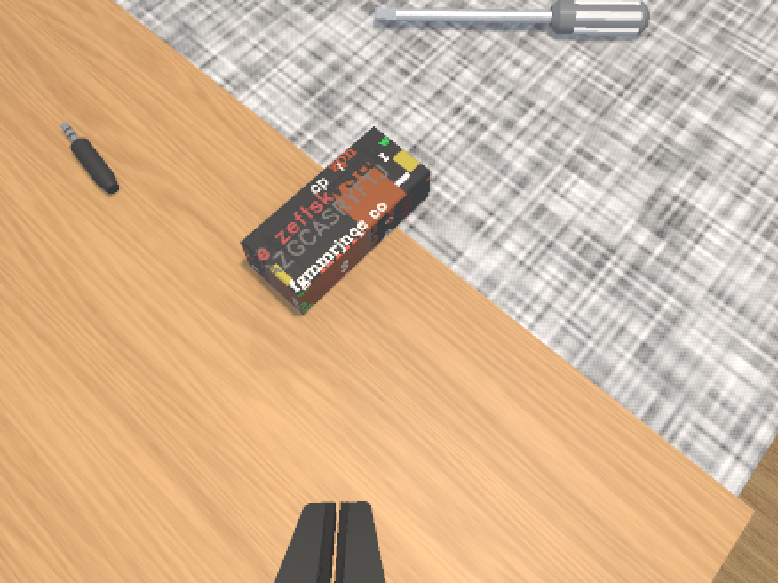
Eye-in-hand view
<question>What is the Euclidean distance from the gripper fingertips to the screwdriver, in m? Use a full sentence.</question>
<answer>The Euclidean distance from the gripper fingertips to the screwdriver is 0.265 m.</answer>
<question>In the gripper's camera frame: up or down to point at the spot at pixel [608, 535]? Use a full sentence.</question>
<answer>As shown by the wrist cam, the gripper reaches the spot at pixel [608, 535] in aim by moving down.</answer>
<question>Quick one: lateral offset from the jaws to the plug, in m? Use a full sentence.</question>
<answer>The side-to-side move that centers the gripper on the plug is 0.115 m to the left.</answer>
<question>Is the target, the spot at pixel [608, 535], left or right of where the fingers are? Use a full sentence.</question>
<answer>Horizontally, the spot at pixel [608, 535] is offset from the gripper to the right.</answer>
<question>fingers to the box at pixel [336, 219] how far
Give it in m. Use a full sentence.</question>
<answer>The gap from the gripper tips to the box is around 0.148 m.</answer>
